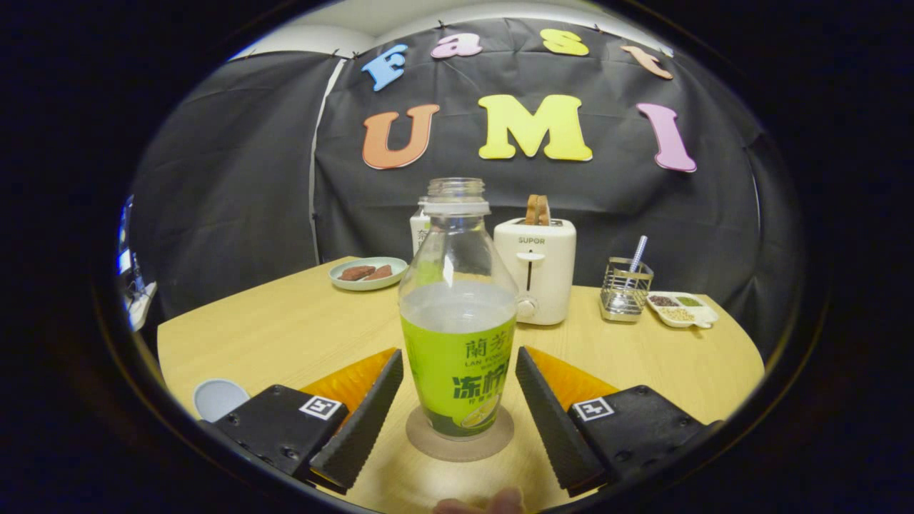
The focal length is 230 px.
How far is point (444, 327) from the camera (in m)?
0.099
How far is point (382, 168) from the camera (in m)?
0.691
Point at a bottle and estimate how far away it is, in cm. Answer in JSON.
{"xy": [458, 290], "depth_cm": 10.4}
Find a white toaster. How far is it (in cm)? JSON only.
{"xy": [534, 247], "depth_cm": 30.6}
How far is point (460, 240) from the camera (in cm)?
11.0
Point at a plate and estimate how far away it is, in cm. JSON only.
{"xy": [363, 284], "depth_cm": 45.7}
